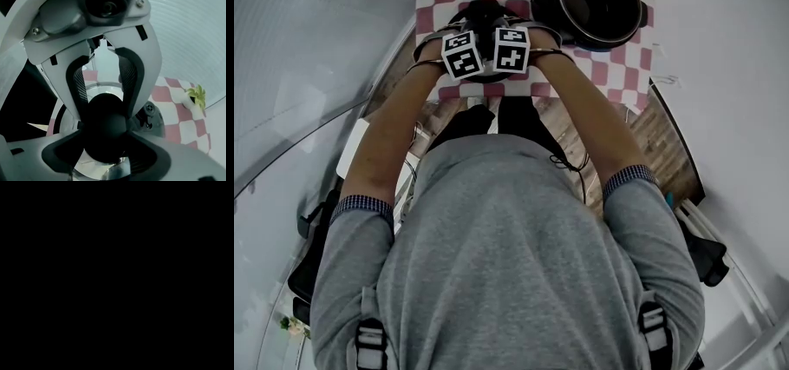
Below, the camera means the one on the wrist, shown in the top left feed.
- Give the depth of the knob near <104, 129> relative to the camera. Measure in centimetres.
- Approximately 7.1 centimetres
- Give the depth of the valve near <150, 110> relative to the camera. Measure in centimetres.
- Approximately 12.4 centimetres
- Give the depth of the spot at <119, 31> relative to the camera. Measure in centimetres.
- Approximately 6.1 centimetres
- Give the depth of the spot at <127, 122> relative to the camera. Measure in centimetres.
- Approximately 8.1 centimetres
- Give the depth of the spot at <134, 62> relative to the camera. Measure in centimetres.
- Approximately 7.8 centimetres
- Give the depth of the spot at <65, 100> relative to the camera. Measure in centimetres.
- Approximately 9.1 centimetres
